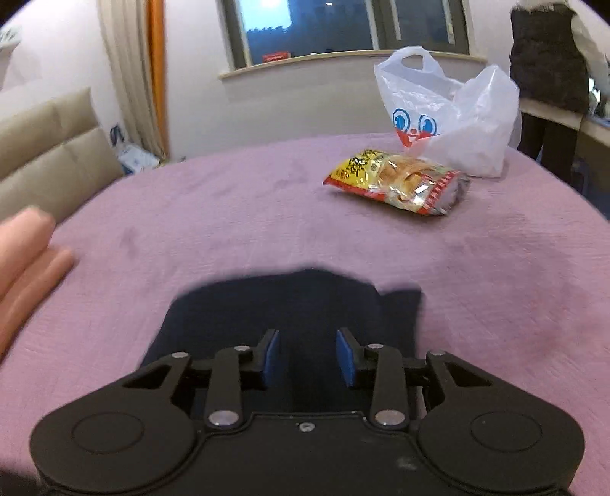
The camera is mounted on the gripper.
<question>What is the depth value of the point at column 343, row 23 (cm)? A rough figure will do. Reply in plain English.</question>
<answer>Maybe 118 cm.</answer>
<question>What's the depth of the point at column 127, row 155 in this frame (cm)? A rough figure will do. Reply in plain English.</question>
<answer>The camera is 148 cm from the point at column 127, row 155.</answer>
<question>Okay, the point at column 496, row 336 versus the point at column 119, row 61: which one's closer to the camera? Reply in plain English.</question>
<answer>Should be the point at column 496, row 336.</answer>
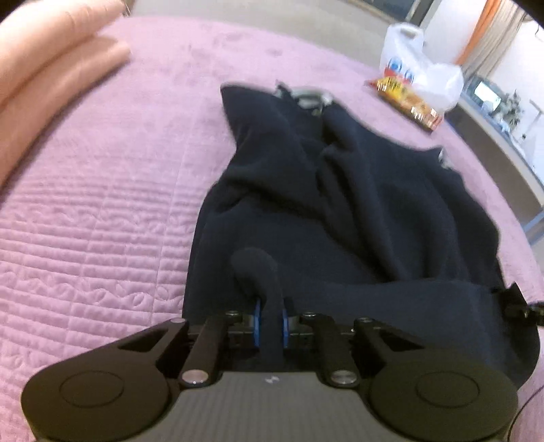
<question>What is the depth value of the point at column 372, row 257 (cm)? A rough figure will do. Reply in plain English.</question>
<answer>Maybe 22 cm.</answer>
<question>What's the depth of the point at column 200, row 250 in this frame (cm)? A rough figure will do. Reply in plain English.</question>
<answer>The camera is 17 cm from the point at column 200, row 250.</answer>
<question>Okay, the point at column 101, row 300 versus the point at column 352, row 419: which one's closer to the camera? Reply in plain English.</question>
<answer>Should be the point at column 352, row 419.</answer>
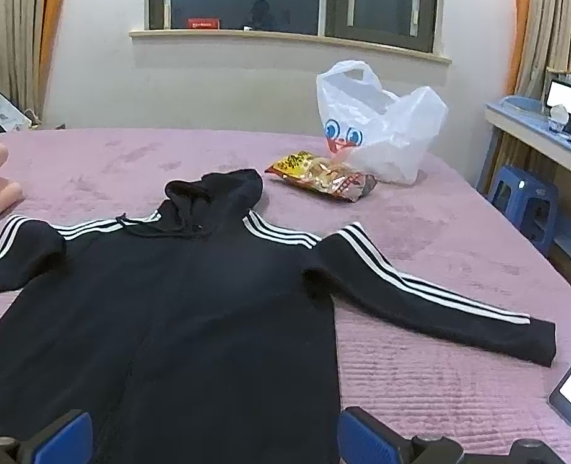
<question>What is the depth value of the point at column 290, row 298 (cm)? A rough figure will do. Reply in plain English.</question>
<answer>Maybe 69 cm.</answer>
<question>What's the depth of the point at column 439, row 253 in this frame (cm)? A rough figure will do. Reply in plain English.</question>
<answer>The camera is 94 cm from the point at column 439, row 253.</answer>
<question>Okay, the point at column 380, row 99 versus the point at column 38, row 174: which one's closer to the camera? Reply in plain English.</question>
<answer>Should be the point at column 38, row 174.</answer>
